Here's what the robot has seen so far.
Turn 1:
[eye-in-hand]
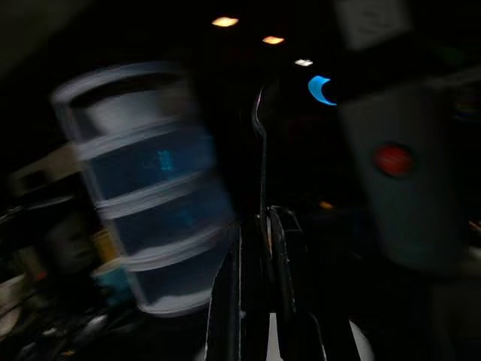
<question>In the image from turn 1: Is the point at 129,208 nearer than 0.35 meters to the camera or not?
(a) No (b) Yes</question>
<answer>a</answer>
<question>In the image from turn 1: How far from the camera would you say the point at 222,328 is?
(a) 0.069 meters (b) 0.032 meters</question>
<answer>a</answer>
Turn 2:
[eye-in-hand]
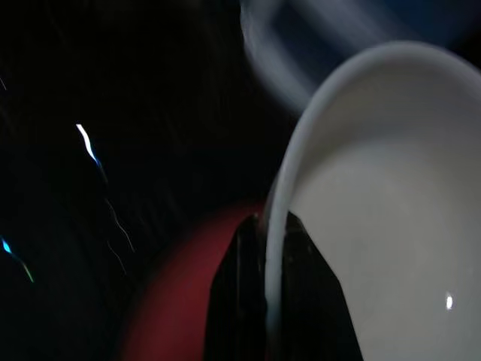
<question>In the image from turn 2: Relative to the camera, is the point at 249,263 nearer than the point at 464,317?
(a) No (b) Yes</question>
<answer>b</answer>
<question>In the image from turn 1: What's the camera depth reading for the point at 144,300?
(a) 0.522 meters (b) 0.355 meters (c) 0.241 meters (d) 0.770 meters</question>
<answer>a</answer>
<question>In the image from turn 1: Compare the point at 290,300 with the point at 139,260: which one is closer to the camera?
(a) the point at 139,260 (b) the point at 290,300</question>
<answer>b</answer>
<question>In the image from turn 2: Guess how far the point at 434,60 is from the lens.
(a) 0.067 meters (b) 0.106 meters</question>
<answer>b</answer>
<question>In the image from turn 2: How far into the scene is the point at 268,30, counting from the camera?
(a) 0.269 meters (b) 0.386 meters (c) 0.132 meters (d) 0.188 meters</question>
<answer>b</answer>
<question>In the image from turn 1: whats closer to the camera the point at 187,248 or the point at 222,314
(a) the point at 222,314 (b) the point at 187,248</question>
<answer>a</answer>
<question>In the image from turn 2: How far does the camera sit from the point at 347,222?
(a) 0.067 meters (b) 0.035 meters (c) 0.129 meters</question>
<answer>c</answer>
